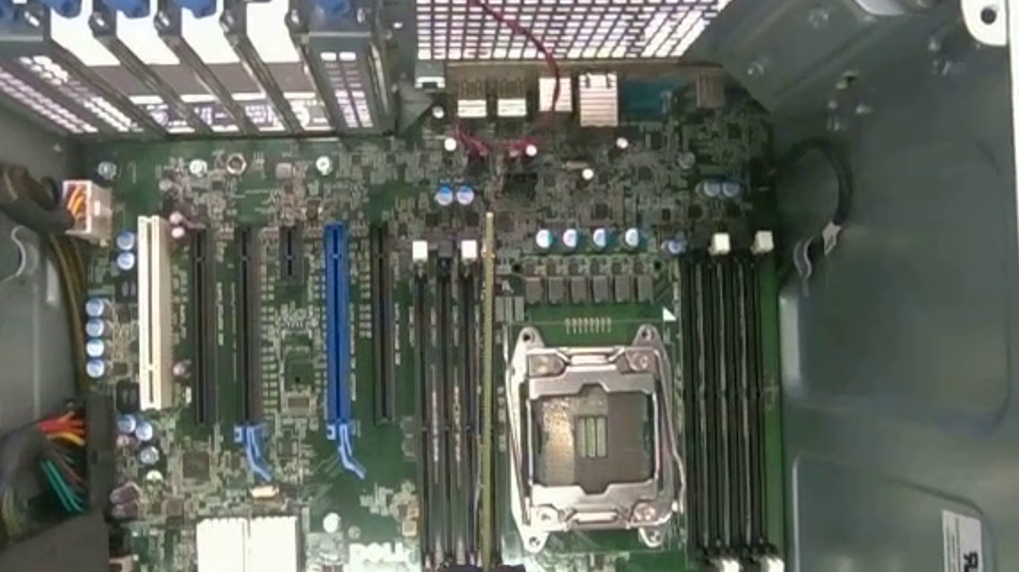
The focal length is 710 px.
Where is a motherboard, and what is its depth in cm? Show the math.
Location: (292, 295)
Edge pixels: (118, 424), (776, 382)
Apparent span = sqrt((776 - 118)**2 + (424 - 382)**2) = 659 px
Physical span ~ 30.4 cm
Depth = focal length * physical span / apparent span = 710 * 30.4 / 659 = 32.8 cm
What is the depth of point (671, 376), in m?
0.33
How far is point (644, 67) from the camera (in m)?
0.30
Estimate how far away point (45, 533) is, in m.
0.25
